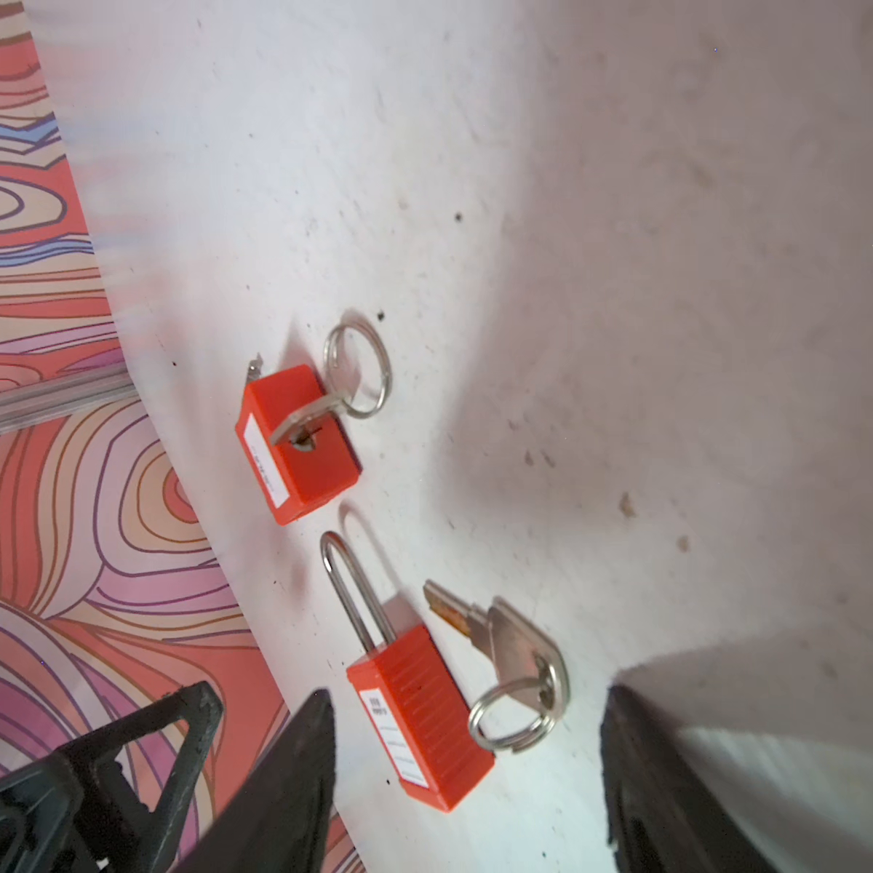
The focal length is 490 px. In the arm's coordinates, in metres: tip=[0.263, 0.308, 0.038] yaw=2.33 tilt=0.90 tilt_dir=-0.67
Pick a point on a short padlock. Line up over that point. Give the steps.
Short padlock: at (423, 717)
Spot straight below the gripper: (541, 639)
Gap right in the image ≈ -0.027 m
Gap up in the image ≈ -0.050 m
Image right, in the arm's axes = (cos(yaw), sin(yaw)) = (cos(2.33), sin(2.33)) = (-0.688, 0.725)
Image up, in the arm's axes = (-sin(yaw), cos(yaw)) = (-0.725, -0.688)
Move = gap right × image right + gap up × image up = -0.027 × (-0.688, 0.725) + (-0.050) × (-0.725, -0.688) = (0.055, 0.015) m
Goal = tip + move = (0.263, 0.308) + (0.055, 0.015) = (0.318, 0.323) m
Length of the move = √(0.055² + 0.015²) = 0.057 m
Lined up before moving (within 0.02 m)? 0.057 ≥ 0.02, so no
